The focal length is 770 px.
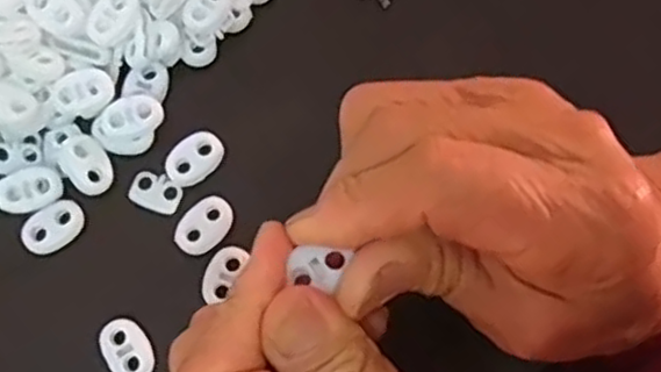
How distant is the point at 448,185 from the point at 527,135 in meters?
0.027

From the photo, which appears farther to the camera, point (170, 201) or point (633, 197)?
point (170, 201)

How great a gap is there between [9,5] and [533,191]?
0.202 m

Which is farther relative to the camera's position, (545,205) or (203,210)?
(203,210)

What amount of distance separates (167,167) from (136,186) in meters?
0.013

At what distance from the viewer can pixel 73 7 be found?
272mm

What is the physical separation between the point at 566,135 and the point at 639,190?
21 millimetres

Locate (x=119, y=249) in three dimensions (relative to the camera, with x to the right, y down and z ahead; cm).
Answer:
(-7.6, 2.3, 27.7)

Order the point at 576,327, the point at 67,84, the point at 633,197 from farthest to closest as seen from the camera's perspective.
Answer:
the point at 67,84 > the point at 576,327 > the point at 633,197

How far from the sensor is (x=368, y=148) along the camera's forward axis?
195mm

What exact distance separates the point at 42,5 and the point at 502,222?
0.188 meters

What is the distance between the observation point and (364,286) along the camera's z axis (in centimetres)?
19.1

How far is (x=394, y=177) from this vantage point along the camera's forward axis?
179 mm

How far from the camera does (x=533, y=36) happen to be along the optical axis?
376 mm

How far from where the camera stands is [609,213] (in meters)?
0.170

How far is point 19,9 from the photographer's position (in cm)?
27.5

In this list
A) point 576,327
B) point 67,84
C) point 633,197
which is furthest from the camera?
point 67,84

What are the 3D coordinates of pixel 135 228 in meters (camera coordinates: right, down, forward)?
(-0.071, 0.015, 0.279)

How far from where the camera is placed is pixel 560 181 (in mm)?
174

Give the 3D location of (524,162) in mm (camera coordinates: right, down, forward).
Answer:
(44, -5, 177)

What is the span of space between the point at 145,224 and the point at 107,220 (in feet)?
0.047

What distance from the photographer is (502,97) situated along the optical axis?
19.5 centimetres
